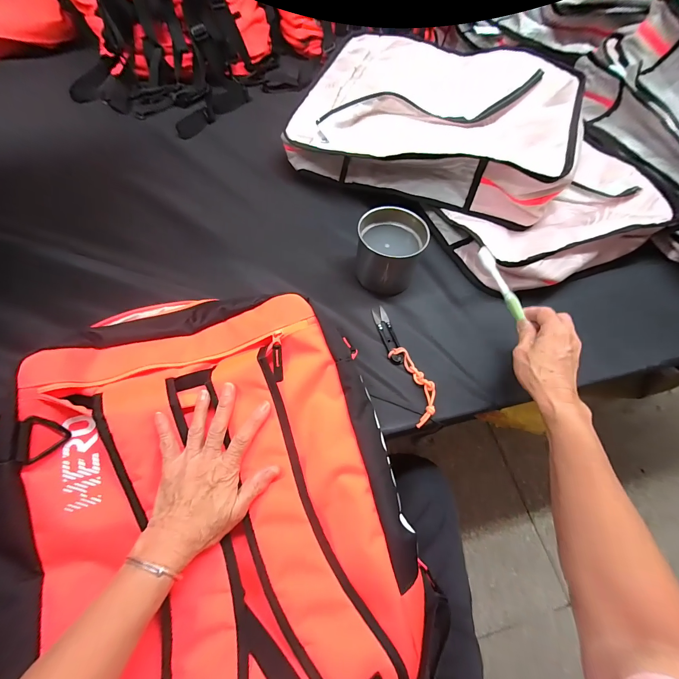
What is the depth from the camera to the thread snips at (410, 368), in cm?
45.0
